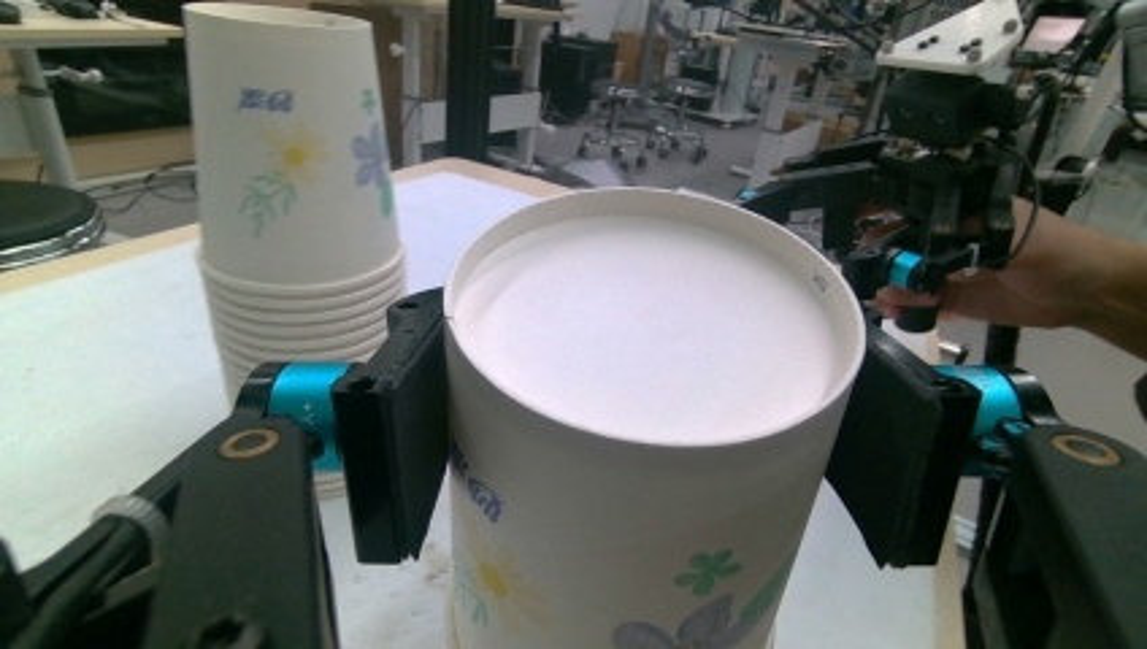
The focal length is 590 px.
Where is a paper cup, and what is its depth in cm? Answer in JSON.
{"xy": [656, 328], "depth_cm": 9.0}
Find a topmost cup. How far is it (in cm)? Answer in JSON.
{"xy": [296, 193], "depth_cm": 18.3}
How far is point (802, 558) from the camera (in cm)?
25.1
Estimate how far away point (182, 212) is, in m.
2.016
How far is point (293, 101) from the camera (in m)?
0.172
